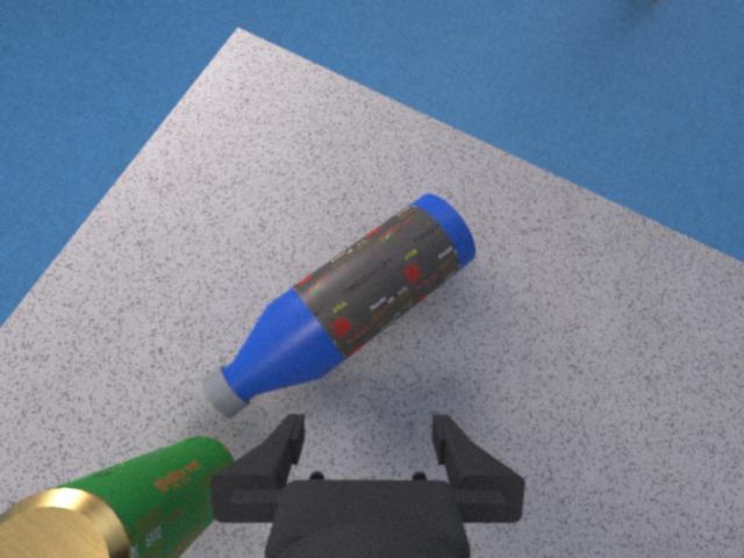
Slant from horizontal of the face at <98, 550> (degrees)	0°
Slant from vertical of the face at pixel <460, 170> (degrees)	90°
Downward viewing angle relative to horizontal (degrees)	75°
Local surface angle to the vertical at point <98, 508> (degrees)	44°
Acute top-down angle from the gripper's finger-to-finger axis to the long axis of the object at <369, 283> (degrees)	38°
